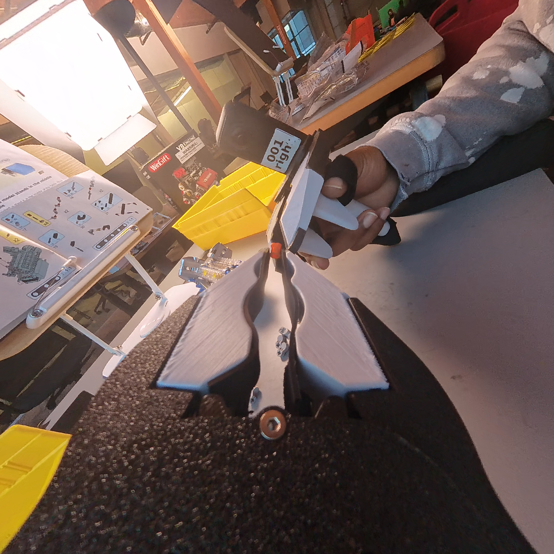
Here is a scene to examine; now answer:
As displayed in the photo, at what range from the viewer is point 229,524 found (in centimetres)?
3.9

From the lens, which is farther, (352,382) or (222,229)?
(222,229)

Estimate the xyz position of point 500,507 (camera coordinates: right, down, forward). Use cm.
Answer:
(4.2, 4.4, 4.4)

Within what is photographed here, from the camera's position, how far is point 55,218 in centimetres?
37.1

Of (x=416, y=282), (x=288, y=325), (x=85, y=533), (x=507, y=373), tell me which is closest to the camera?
(x=85, y=533)

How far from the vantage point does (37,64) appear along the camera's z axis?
0.438 meters

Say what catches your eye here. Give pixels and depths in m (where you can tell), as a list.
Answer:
- open instruction booklet (60, 215): 0.376 m
- partly built model (209, 267)

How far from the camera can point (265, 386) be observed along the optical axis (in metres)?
0.232

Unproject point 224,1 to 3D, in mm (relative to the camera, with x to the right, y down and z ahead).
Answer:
(-213, -1116, 940)

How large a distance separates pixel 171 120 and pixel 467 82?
585.6 centimetres

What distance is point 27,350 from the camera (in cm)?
169.2

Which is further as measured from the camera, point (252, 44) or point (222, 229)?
point (252, 44)

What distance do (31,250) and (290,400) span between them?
0.404 metres

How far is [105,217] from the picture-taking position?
41.6 centimetres

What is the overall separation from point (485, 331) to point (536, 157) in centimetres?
20.2

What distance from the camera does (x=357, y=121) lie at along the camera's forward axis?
0.584 m

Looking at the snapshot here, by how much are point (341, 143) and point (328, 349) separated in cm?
71.8

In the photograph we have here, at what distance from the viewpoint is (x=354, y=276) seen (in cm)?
26.9
